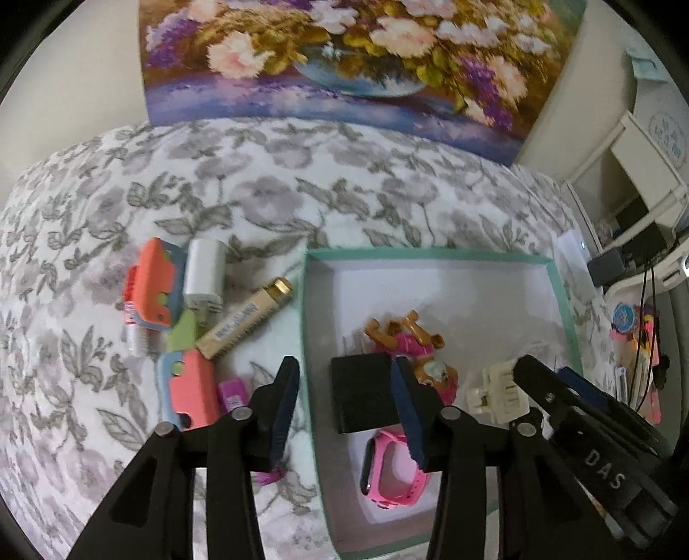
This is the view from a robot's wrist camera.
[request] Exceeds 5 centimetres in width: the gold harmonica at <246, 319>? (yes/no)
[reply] No.
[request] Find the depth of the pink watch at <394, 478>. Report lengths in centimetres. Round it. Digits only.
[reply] 17
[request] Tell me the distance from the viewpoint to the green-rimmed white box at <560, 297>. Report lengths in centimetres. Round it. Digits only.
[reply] 24
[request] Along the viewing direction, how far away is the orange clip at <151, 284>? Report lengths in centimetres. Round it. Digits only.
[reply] 16
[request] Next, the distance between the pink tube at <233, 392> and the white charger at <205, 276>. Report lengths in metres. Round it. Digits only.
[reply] 0.08
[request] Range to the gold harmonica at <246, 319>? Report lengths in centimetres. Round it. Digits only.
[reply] 18
